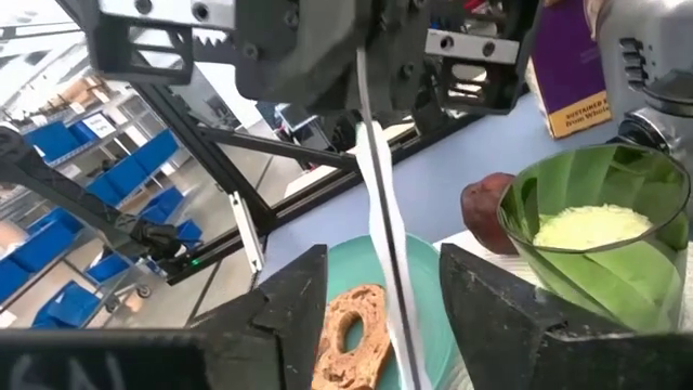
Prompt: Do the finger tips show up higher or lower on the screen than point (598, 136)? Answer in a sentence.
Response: The finger tips are lower in the picture.

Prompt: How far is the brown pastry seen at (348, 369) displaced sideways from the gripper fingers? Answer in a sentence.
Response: The lateral shift required before the jaws line up with the brown pastry seen at (348, 369) is 0.4 in left.

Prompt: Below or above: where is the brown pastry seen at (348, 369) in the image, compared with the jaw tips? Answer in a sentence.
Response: The brown pastry seen at (348, 369) appears below the jaw tips in the image.

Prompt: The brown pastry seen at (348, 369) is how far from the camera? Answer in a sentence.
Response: The brown pastry seen at (348, 369) lies at roughly 11.5 in from the camera.

